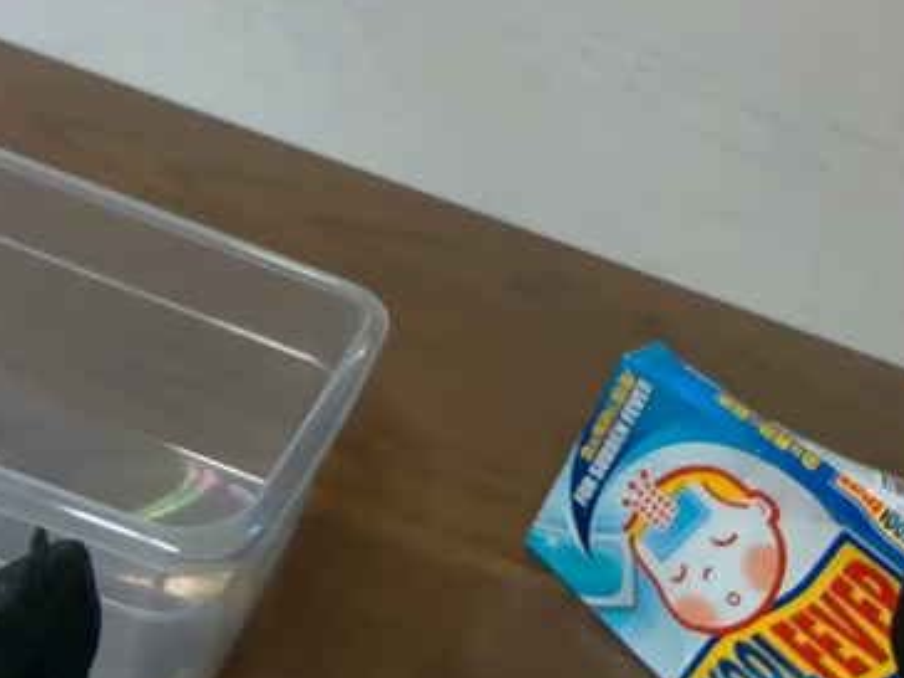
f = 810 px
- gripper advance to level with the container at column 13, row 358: 21.3 cm.
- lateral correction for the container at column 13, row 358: Left.
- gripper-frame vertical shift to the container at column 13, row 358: Down by 7.8 cm.
